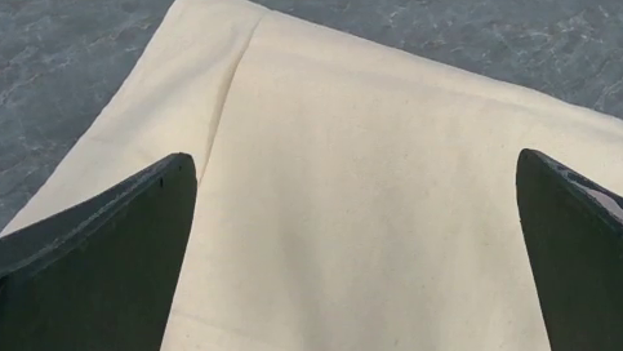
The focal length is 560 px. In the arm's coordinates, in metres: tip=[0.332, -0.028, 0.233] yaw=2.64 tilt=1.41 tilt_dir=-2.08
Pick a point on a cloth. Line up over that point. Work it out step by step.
Cloth: pixel (357, 300)
Going straight down, the gripper lands at: (343, 278)
Offset right in the image ≈ 0.008 m
Offset up in the image ≈ -0.010 m
Image right, in the arm's axes = (cos(yaw), sin(yaw)) = (cos(2.64), sin(2.64)) = (-0.877, 0.481)
Image up, in the arm's axes = (-sin(yaw), cos(yaw)) = (-0.481, -0.877)
Move = offset right × image right + offset up × image up = 0.008 × (-0.877, 0.481) + (-0.010) × (-0.481, -0.877) = (-0.002, 0.013) m
Target = tip + move = (0.332, -0.028) + (-0.002, 0.013) = (0.330, -0.015) m
Distance to move = √((-0.002)² + 0.013²) = 0.013 m
Lined up to begin with (within 0.02 m)? 0.013 < 0.02, so yes
